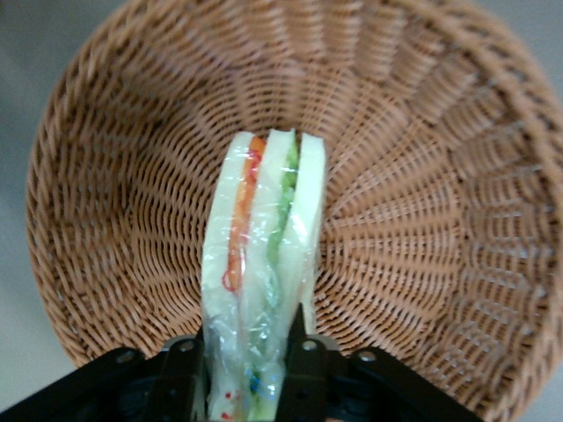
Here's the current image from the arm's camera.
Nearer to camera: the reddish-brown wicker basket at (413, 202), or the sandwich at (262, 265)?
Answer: the sandwich
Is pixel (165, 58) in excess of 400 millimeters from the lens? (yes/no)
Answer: no
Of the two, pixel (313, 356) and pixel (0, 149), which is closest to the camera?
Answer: pixel (313, 356)
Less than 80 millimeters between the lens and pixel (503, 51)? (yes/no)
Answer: no
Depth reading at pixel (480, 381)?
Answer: 179 millimeters
